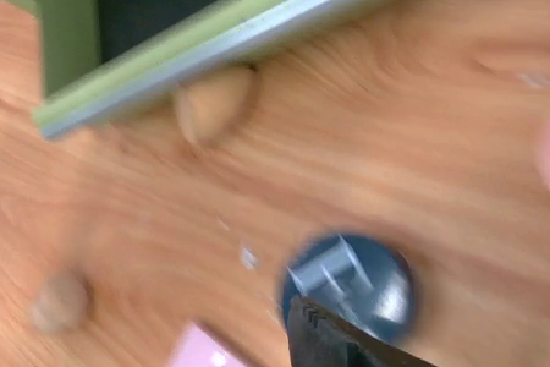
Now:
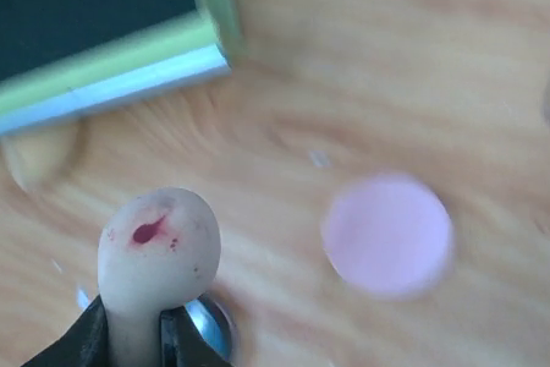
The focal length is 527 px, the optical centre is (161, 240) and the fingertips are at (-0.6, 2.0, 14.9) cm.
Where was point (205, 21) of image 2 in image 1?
out of view
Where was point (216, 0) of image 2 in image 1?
out of view
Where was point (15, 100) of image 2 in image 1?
[189, 39]
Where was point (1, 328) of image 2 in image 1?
[164, 288]
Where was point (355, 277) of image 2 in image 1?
out of view
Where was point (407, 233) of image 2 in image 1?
out of view
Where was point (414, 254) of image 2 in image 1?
out of view
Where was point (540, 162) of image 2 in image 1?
out of view
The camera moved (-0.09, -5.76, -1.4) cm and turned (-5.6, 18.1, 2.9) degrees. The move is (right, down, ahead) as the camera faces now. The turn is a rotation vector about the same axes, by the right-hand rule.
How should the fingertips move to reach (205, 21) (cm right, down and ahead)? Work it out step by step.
Match in image 1: out of view, so can't triangulate
Depth: about 21.9 cm
Right of the camera = (x - centre x) * depth / focal length = (205 - 161) * 21.9 / 527 = 1.8 cm
Down from the camera = (y - centre y) * depth / focal length = (21 - 240) * 21.9 / 527 = -9.1 cm
From the fingertips = (right, down, depth) - fingertips = (1.8, -9.1, 21.9) - (-0.6, 2.0, 14.9) = (2.4, -11.1, 7.0) cm
Would the fingertips close on that exact spot? no
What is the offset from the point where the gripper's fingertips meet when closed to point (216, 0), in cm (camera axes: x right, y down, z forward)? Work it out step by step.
Match in image 1: out of view, so can't triangulate
Depth: about 24.6 cm
Right of the camera = (x - centre x) * depth / focal length = (216 - 161) * 24.6 / 527 = 2.6 cm
Down from the camera = (y - centre y) * depth / focal length = (0 - 240) * 24.6 / 527 = -11.2 cm
From the fingertips = (right, down, depth) - fingertips = (2.6, -11.2, 24.6) - (-0.6, 2.0, 14.9) = (3.2, -13.2, 9.7) cm
Would the fingertips close on that exact spot? no
